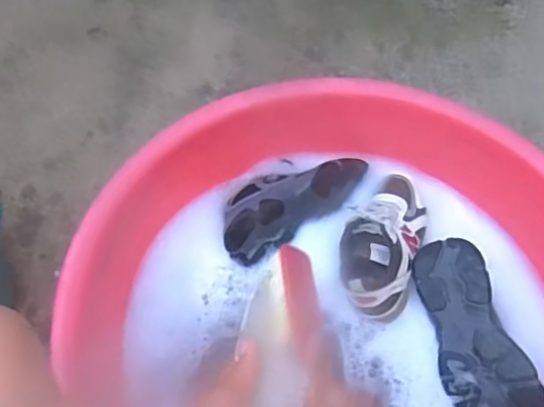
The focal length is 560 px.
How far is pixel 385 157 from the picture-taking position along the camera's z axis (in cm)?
90.4

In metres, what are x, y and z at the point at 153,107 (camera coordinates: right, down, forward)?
(-0.229, -0.187, 1.084)

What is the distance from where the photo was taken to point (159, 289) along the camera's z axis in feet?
2.549

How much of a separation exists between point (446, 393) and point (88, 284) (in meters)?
0.471

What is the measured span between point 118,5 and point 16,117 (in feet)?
1.271

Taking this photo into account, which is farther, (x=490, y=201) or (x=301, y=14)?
(x=301, y=14)

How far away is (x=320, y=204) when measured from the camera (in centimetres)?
87.0

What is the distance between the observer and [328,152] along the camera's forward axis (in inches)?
35.90

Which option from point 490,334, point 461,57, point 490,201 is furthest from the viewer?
point 461,57

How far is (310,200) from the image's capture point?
84.5 centimetres

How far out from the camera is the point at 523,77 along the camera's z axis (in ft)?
3.752

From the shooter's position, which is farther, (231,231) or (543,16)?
(543,16)

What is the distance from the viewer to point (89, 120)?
1066 mm

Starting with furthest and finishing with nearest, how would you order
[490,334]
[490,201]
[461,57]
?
[461,57] > [490,201] > [490,334]

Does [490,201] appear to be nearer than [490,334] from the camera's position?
No

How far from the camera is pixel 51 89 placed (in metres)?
1.117

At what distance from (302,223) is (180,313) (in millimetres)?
227

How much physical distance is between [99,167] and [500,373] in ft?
2.364

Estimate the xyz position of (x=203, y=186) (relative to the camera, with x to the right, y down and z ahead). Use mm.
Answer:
(-105, -26, 857)

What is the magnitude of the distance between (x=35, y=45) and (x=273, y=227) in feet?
2.389

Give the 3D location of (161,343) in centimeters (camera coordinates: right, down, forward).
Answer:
(-14.5, 18.5, 73.8)

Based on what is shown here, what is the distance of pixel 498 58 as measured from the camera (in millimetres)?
1174

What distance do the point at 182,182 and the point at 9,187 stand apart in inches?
14.06
